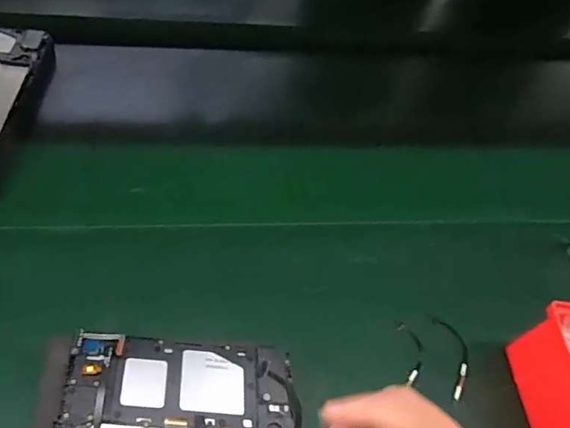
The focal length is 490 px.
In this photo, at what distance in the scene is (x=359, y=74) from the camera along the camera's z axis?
124.3 cm

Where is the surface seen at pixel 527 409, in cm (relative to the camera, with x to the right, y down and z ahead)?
(17.4, 14.6, 39.8)

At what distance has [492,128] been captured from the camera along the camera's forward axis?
1.344 m

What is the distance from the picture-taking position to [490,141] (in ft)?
4.480

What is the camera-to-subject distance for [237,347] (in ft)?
1.138

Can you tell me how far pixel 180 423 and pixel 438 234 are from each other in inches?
15.74

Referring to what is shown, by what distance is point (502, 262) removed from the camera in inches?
23.17

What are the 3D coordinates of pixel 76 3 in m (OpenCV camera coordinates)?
(-0.325, -0.325, 0.732)

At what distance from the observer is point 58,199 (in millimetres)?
414

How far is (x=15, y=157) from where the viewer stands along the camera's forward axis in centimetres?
42.8

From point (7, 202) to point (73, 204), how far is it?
0.056 m

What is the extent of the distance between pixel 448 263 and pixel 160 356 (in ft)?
1.276

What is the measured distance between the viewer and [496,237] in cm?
58.4

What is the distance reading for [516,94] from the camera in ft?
4.251

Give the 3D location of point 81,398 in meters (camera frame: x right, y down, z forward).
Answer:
(-0.131, 0.118, 0.293)
